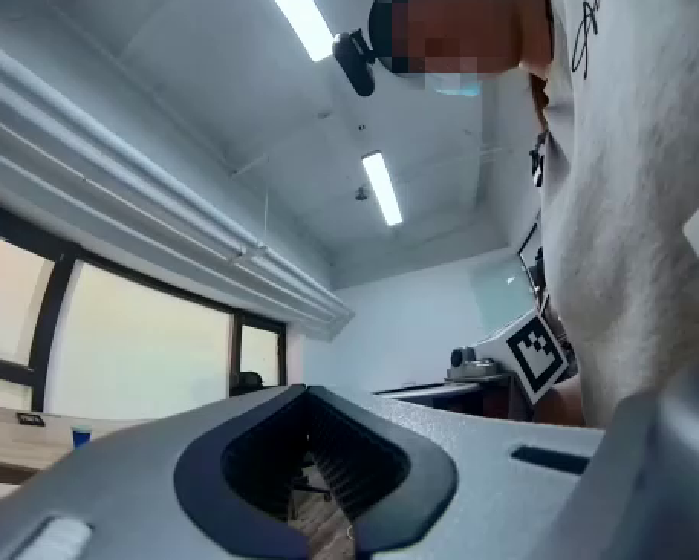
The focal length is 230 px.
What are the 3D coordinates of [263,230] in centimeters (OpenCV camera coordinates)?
(-97.6, -57.6, 250.5)

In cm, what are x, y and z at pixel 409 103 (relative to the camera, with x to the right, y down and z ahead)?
(66.8, -176.9, 201.6)

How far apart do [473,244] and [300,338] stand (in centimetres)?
289.6

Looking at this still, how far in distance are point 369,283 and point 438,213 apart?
5.295 ft

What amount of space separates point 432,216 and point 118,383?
14.270ft

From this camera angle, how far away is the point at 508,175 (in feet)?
8.574

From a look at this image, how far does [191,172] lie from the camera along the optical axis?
161.6cm

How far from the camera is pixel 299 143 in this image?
7.238 ft

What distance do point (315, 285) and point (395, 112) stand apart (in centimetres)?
202.2

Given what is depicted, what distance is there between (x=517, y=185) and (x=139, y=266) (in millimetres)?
3940

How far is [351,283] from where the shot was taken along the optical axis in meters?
3.947

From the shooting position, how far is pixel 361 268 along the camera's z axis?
398.2 centimetres

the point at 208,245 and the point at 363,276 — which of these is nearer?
the point at 208,245

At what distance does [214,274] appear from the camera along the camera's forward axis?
177.6cm

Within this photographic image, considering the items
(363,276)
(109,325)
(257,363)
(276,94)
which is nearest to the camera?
(109,325)

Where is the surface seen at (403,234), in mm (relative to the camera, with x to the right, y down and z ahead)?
(923, -763, 3948)

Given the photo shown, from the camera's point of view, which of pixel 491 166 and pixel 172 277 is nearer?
pixel 172 277

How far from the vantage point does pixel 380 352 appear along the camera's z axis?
3.329m

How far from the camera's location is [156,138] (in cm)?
127.5

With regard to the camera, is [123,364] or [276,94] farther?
[276,94]

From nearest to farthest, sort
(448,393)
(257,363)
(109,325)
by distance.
(448,393)
(109,325)
(257,363)

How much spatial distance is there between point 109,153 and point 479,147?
3.558 metres

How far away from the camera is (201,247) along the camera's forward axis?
1.540 meters
